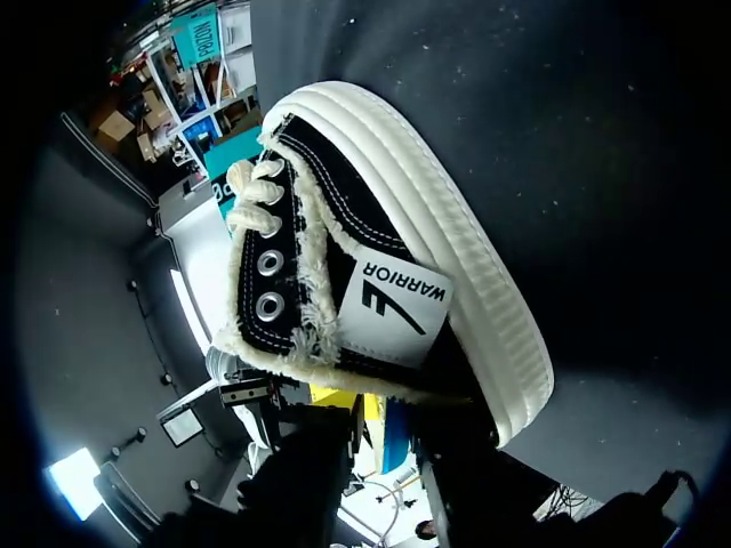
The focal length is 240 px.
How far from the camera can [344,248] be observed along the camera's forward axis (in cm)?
8.9

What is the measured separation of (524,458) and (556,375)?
0.407 feet

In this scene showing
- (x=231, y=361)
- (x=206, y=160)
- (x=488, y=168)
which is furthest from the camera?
(x=206, y=160)

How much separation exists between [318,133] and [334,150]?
1.5cm

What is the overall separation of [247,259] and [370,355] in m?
0.063

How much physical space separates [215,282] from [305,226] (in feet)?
10.324

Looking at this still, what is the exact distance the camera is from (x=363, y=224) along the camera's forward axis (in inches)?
3.42

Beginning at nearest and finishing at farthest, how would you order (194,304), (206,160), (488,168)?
(488,168), (206,160), (194,304)

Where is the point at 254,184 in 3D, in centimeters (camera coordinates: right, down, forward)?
(-6.3, -5.3, 9.9)

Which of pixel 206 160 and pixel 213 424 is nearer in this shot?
pixel 206 160

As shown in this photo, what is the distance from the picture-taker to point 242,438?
2270mm

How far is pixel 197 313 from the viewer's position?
2348 mm

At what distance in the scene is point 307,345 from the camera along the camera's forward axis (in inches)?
3.04

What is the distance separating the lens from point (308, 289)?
8.4 centimetres

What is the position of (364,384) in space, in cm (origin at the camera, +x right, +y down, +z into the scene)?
(-0.6, 3.2, 7.8)

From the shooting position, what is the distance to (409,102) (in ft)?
0.255

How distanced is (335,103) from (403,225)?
0.237 ft

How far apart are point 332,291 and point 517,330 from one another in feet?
0.237

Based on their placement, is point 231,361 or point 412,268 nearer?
point 412,268

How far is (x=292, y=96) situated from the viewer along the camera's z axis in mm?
97

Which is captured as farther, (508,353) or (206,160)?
(206,160)

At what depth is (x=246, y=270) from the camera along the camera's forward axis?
86mm

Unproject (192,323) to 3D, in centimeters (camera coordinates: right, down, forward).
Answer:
(-229.9, 40.3, 224.7)
